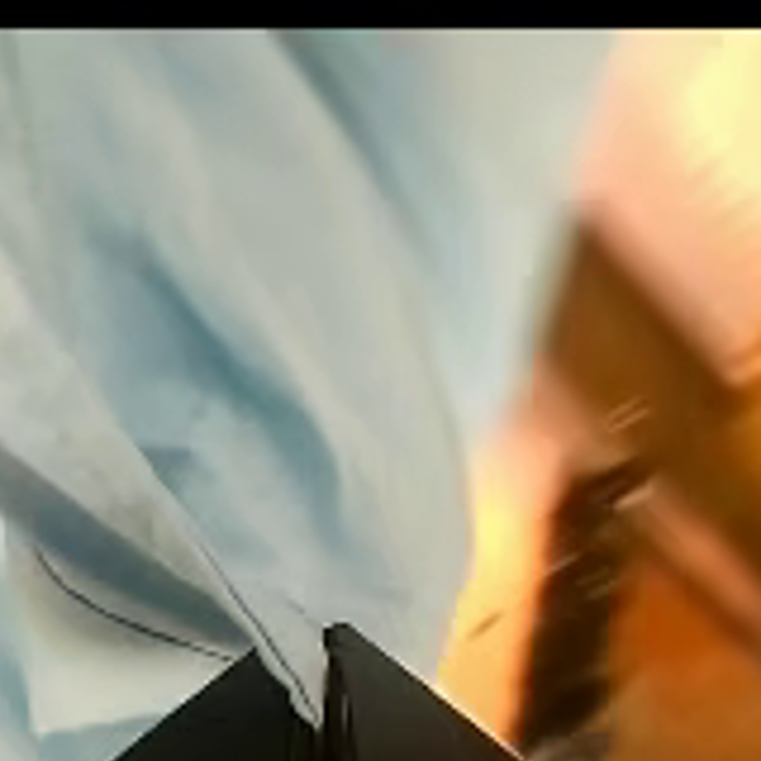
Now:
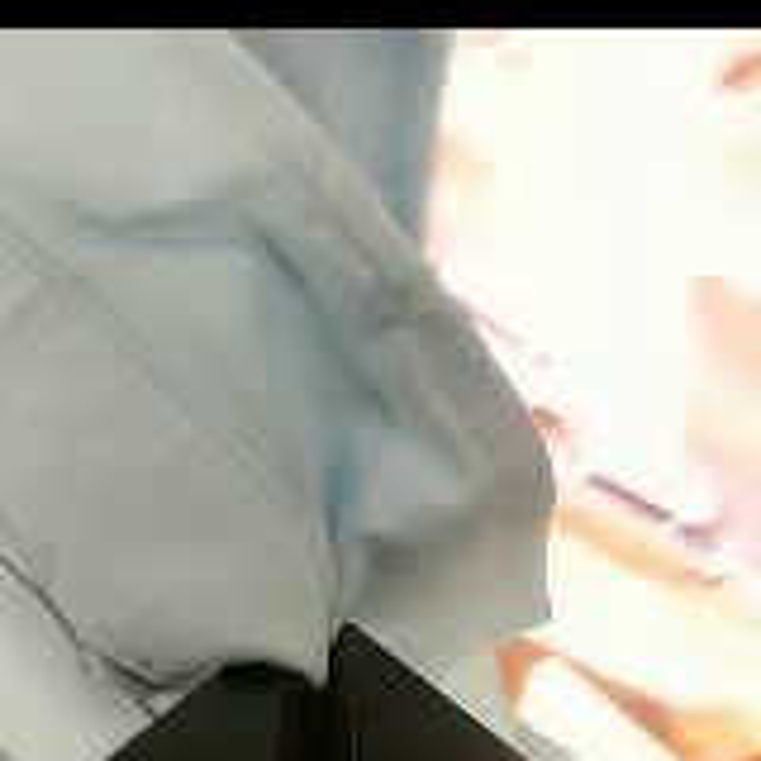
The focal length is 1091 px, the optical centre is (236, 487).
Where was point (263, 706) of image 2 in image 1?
on the gripper
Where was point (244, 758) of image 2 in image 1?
on the gripper
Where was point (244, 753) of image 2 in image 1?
on the gripper
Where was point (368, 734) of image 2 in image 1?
on the gripper
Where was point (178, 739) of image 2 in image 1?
on the gripper
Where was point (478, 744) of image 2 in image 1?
on the gripper
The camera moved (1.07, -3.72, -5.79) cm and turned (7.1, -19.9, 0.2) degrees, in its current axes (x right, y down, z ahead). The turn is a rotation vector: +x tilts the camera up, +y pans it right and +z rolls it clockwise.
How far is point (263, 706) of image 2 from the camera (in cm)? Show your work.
Match in image 1: it moves with the camera, so can't triangulate
Depth by eye ≈ 13.2 cm
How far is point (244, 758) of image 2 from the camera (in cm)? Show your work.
Match in image 1: it moves with the camera, so can't triangulate
Depth by eye ≈ 11.7 cm
